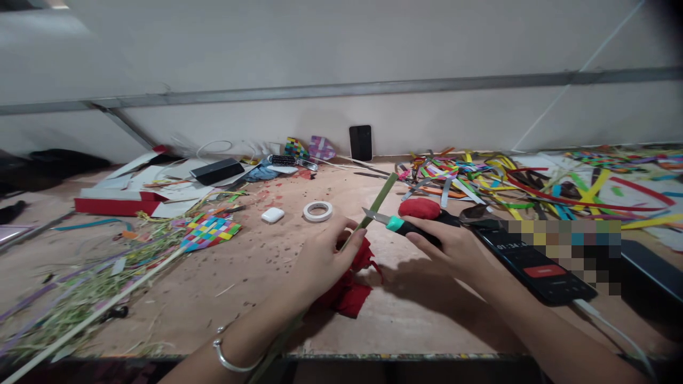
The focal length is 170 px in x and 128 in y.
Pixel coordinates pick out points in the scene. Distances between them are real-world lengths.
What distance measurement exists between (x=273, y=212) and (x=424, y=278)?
0.345 metres

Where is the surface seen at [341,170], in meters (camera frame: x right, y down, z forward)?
(-0.008, -0.095, 0.574)

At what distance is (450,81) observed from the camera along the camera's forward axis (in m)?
0.440

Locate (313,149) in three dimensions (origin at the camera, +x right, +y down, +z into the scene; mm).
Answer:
(-111, -197, 601)

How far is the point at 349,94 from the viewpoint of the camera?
1.536 ft

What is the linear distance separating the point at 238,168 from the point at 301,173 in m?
0.209

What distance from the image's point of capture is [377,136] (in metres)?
0.583

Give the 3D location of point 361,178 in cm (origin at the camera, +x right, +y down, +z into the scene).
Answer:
(5.3, -5.2, 52.6)

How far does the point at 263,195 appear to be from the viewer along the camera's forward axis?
477 mm

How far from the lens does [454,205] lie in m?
0.411

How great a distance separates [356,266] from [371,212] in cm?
15.1

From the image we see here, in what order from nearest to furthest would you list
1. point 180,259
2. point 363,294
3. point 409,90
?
point 363,294
point 180,259
point 409,90

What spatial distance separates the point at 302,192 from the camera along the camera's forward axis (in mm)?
480

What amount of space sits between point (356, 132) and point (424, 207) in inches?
14.73

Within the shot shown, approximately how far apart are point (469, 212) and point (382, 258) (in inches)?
9.72

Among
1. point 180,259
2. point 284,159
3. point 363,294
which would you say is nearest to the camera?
point 363,294

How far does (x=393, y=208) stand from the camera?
413mm

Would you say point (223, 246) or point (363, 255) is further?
point (223, 246)

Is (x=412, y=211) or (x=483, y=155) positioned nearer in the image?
(x=412, y=211)

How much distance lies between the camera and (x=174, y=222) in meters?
0.397

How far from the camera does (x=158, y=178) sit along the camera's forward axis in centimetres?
54.3

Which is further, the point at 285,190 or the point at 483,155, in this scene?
the point at 483,155

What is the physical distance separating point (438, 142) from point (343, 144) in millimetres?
342
